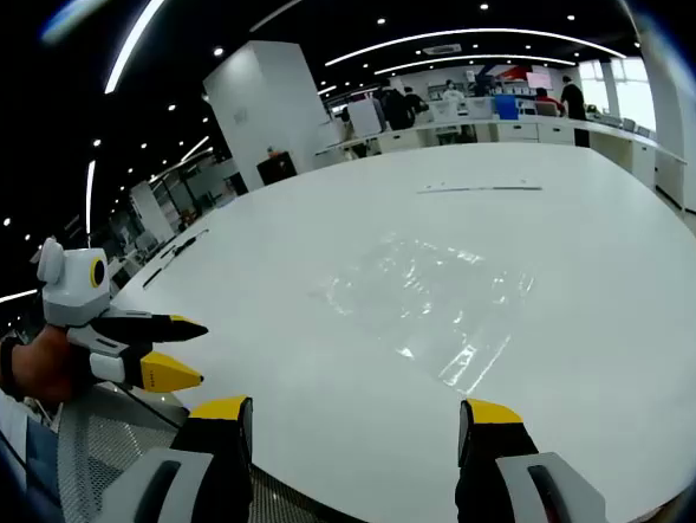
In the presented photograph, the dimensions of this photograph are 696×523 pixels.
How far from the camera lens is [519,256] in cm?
26.9

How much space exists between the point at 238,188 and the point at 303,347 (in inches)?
117.36

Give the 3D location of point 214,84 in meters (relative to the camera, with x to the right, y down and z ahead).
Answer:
(-1.641, -2.195, 2.146)

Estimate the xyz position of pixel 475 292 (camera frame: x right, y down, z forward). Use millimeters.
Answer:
(141, 33, 249)

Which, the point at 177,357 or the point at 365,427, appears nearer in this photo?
the point at 365,427

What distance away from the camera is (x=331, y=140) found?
242.1 centimetres

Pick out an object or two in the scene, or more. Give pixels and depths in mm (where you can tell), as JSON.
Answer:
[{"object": "bag", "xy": [430, 297], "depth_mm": 269}, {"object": "table", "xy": [602, 333]}, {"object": "mesh chair", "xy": [105, 445]}]

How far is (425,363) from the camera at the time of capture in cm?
20.1

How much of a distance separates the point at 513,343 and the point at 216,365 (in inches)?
13.79

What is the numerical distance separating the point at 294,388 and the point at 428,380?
0.130m

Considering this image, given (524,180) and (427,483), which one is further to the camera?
(524,180)

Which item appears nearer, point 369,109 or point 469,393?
point 469,393

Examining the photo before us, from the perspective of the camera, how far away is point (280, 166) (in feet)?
7.723

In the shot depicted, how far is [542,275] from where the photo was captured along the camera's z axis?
8.99 inches

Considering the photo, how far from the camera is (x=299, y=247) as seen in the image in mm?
499

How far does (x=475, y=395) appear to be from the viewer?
0.517 ft

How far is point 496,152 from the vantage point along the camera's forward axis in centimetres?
71.4

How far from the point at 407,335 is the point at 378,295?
0.075m
